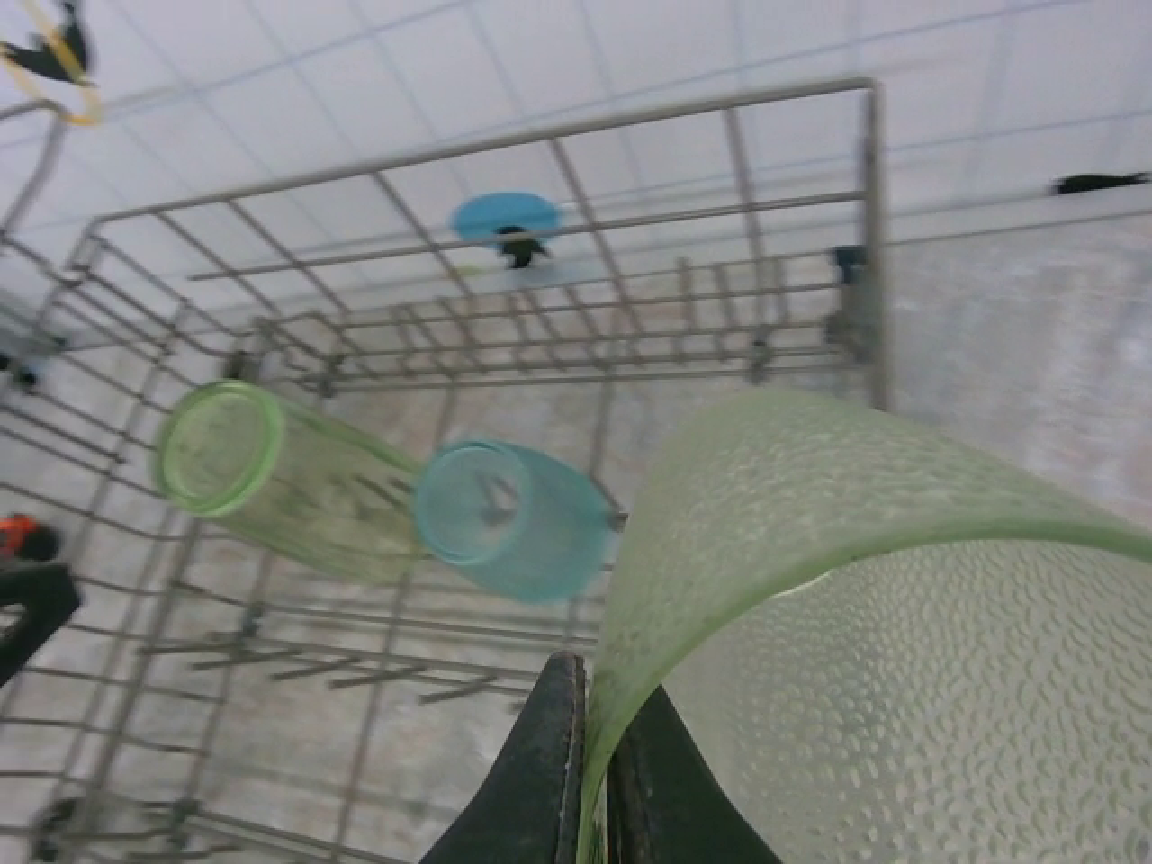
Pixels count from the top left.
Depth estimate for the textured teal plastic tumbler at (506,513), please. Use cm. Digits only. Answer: 29.4
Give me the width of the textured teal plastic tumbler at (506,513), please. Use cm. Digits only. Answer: 6.7
